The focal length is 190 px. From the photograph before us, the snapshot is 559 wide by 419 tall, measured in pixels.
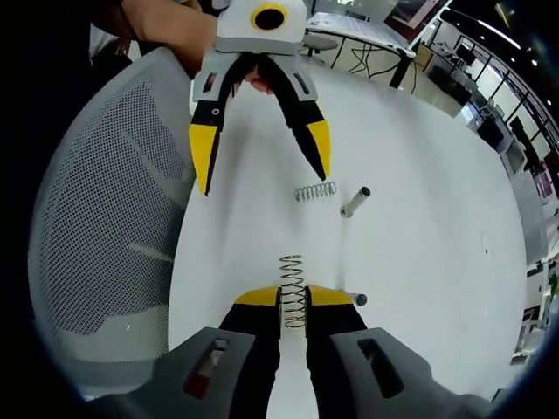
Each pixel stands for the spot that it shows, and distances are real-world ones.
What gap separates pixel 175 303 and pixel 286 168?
224 mm

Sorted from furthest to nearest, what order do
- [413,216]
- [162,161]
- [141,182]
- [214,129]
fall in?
1. [413,216]
2. [162,161]
3. [141,182]
4. [214,129]

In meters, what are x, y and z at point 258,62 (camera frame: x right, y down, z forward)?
(-0.030, -0.144, 0.141)

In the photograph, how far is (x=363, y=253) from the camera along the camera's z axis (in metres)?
0.21

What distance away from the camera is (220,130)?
12.3cm

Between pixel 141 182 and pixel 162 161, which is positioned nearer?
pixel 141 182

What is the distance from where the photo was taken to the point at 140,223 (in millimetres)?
168

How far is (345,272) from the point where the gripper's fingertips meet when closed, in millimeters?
97

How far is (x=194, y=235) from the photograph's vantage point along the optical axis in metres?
0.20

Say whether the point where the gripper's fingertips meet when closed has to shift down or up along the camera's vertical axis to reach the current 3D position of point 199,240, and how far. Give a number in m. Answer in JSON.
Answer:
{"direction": "up", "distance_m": 0.022}

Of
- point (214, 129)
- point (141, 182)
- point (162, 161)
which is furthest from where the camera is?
point (162, 161)

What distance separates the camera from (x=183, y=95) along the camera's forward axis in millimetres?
202

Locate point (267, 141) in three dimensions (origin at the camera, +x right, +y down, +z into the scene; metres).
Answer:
(-0.030, -0.098, 0.265)

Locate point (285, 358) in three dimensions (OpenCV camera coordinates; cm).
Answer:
(-0.3, 16.5, 15.2)

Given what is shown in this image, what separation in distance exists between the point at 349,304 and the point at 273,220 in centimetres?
14.9

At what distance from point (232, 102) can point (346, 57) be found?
2.71 m

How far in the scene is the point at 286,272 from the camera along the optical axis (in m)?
0.19

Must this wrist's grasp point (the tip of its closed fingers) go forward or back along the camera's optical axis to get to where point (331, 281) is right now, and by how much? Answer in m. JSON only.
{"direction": "forward", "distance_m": 0.067}

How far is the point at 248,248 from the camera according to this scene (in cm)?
20.0

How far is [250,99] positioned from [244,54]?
20.5 cm

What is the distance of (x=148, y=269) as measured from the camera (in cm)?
17.3

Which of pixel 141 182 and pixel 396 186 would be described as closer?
pixel 141 182

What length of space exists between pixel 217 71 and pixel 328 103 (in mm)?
269

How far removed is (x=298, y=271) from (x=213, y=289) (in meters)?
0.10

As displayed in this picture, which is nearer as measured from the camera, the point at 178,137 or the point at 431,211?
the point at 178,137

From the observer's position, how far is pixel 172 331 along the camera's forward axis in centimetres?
14.7

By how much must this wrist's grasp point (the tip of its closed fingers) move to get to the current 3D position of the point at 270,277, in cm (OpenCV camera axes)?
(-2.3, 1.4, 6.4)
